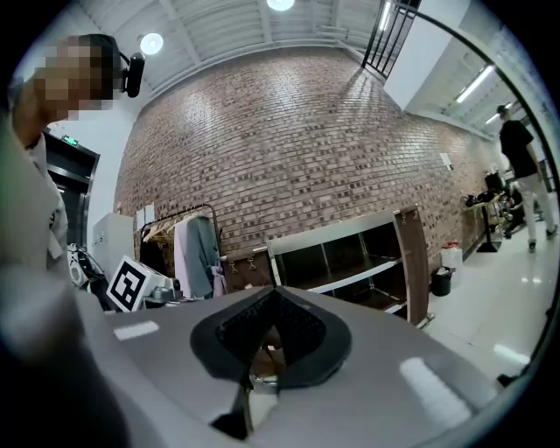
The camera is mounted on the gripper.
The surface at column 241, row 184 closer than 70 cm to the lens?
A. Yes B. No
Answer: B
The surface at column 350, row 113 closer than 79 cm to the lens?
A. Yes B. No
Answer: B
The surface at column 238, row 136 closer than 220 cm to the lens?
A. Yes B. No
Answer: A
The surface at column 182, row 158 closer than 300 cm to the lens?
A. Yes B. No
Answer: A
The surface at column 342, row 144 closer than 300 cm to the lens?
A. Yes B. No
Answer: A
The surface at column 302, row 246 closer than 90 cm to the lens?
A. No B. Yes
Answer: B
